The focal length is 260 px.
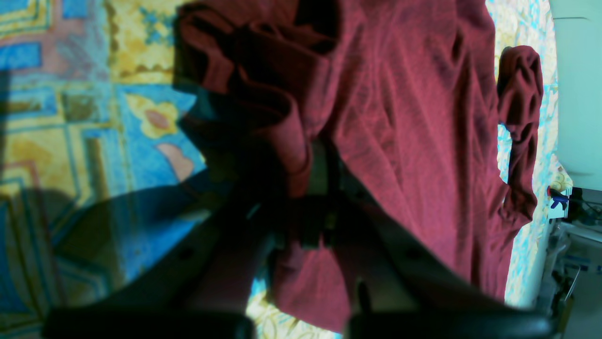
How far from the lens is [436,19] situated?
0.164 meters

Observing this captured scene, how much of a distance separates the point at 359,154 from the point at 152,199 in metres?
0.094

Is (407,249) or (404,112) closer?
(407,249)

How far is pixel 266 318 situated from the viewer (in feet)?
0.381

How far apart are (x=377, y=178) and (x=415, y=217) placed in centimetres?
5.8

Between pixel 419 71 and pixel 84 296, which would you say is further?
pixel 419 71

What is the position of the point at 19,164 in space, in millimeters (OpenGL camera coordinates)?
(-75, 2, -65)

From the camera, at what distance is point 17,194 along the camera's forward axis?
6.5cm

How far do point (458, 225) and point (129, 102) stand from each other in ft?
0.828

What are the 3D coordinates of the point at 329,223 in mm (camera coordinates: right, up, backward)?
(9, -19, -96)

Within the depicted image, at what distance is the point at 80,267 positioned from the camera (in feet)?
0.247

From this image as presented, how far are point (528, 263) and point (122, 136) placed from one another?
3.024ft

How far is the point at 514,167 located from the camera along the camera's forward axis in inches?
15.74

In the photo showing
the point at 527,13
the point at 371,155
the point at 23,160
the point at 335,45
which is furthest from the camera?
the point at 527,13

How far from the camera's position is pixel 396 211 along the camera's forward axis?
15.8 centimetres

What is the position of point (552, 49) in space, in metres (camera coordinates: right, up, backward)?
(0.538, 0.268, -0.547)

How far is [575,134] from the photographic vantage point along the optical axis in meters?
0.719

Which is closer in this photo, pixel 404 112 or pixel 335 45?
pixel 335 45

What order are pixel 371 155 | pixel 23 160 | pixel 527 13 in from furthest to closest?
pixel 527 13
pixel 371 155
pixel 23 160

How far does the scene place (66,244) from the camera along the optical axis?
2.86 inches

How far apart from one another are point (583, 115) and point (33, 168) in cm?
101.0

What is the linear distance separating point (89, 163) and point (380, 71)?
13.4 centimetres

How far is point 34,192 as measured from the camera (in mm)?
67
